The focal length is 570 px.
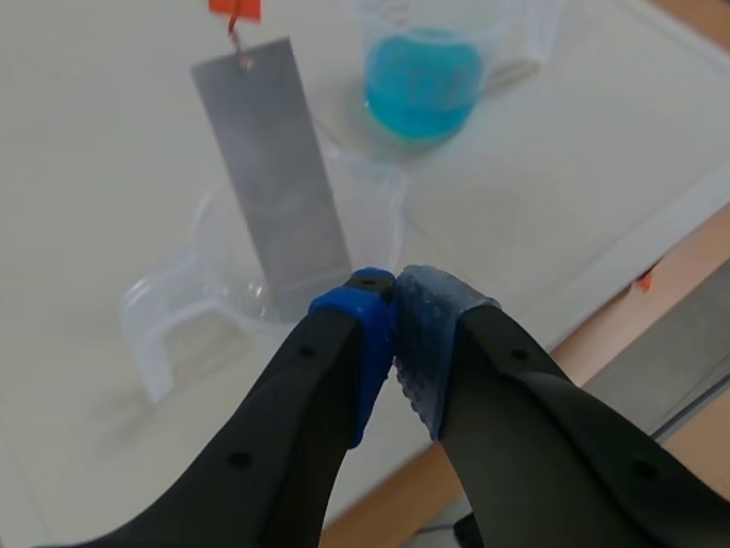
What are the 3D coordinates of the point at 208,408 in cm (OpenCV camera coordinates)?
(-8.0, 6.9, 28.8)

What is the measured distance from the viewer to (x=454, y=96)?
1.151ft

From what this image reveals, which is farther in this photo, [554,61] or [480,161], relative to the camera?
[554,61]

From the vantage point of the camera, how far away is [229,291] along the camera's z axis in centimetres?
31.8

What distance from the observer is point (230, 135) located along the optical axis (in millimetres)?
243

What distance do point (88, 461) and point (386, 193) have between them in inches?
8.64

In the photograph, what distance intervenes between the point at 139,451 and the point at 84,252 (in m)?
0.125

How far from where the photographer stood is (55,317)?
1.008ft

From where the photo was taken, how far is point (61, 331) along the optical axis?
0.303m

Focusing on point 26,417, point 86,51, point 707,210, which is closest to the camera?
point 26,417

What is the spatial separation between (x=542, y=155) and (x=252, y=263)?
0.638 feet

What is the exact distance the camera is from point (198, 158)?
1.182 ft

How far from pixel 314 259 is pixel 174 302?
8.8cm

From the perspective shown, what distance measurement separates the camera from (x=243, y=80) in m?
0.233

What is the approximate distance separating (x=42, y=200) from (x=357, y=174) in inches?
7.73

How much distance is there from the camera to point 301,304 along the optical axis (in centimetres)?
30.3

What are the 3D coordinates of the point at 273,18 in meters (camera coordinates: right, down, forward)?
(-0.068, -0.191, 0.419)

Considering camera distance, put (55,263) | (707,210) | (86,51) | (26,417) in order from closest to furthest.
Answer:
1. (26,417)
2. (55,263)
3. (707,210)
4. (86,51)

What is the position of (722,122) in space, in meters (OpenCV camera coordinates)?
(0.235, -0.100, 0.380)

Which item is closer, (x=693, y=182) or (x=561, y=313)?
(x=561, y=313)

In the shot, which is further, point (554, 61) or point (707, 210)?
point (554, 61)

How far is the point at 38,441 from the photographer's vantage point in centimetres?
27.4

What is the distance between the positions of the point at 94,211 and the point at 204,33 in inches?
6.39
